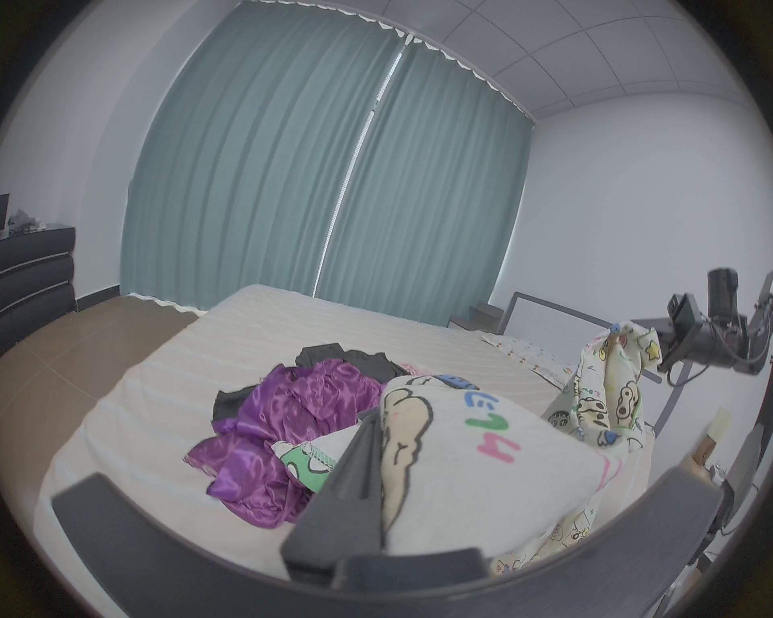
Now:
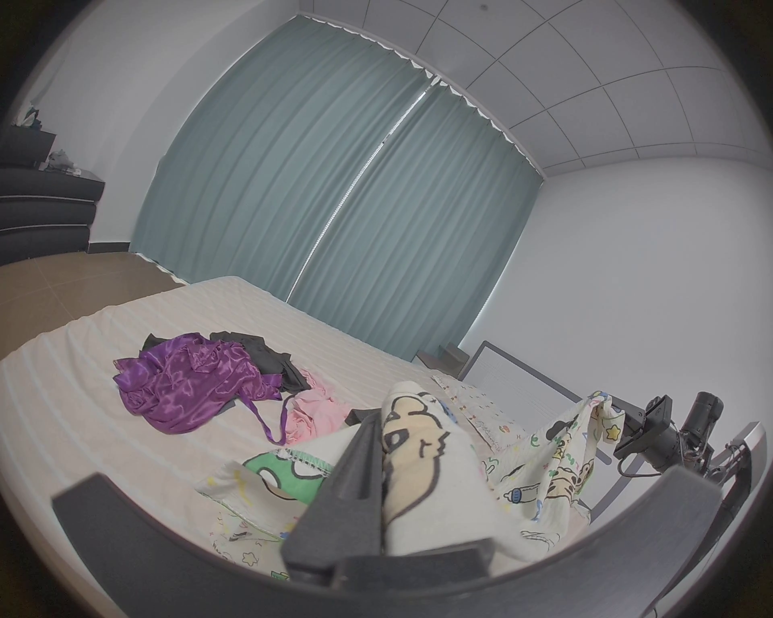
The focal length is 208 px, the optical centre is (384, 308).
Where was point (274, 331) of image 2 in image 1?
[336, 332]
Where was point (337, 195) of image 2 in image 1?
[340, 172]
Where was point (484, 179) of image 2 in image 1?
[480, 131]
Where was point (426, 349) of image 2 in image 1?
[458, 313]
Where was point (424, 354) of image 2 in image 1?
[457, 318]
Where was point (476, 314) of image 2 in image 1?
[499, 267]
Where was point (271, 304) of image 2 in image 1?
[310, 304]
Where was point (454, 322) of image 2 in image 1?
[480, 280]
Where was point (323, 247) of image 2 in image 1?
[339, 231]
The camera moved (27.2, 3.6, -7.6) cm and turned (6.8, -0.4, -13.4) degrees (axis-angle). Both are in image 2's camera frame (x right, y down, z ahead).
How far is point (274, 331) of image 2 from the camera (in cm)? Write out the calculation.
Same point in image 1: (336, 332)
Lens distortion: too large to triangulate
Depth by eye ≈ 84.8 cm
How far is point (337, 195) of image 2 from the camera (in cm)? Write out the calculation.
Same point in image 1: (340, 172)
Lens distortion: too large to triangulate
Depth by eye ≈ 145.5 cm
